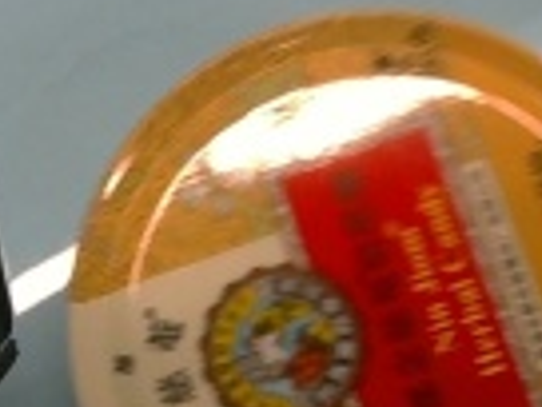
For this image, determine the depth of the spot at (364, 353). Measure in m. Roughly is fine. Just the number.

0.09

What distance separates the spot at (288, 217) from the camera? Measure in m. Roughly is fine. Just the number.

0.10

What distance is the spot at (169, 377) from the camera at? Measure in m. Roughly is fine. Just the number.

0.10

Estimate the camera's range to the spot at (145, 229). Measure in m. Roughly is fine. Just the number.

0.10

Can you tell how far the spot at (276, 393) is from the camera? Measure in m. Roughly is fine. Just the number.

0.09

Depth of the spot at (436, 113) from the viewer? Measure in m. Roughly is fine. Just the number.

0.10

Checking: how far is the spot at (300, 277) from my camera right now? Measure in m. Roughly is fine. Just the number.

0.10

